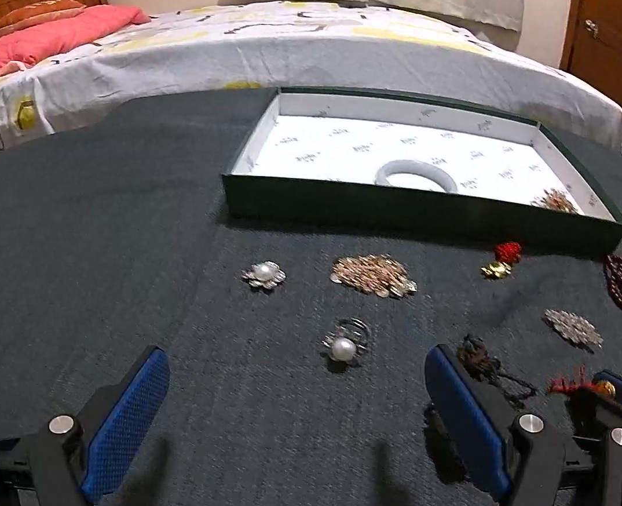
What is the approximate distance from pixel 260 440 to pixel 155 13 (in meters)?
2.304

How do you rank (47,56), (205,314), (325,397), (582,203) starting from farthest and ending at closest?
1. (47,56)
2. (582,203)
3. (205,314)
4. (325,397)

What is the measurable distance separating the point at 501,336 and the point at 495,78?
55.0cm

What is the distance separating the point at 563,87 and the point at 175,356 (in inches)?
29.81

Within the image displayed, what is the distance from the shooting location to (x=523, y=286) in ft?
0.671

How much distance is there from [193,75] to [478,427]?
2.193ft

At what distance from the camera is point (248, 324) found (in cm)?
18.2

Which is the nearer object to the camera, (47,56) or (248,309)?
(248,309)

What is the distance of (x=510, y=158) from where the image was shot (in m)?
0.344

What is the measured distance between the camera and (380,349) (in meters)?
0.173

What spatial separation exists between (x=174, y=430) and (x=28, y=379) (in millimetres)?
96

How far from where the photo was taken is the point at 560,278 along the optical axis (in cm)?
21.0

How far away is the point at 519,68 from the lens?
0.511 metres

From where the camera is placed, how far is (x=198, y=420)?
0.141 m

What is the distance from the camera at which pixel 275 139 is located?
1.131 ft

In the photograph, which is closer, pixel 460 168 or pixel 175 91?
pixel 460 168

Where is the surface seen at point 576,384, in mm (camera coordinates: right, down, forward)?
(149, 73, 149)

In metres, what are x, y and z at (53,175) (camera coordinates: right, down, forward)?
(-0.275, -0.084, 0.305)

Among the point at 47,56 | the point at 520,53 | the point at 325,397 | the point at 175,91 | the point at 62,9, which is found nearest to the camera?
the point at 325,397

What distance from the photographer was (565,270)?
216mm

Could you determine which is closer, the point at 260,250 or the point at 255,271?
the point at 255,271

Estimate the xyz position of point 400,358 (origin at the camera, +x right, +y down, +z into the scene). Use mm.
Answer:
(45, 52, 169)

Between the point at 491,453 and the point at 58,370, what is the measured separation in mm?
199
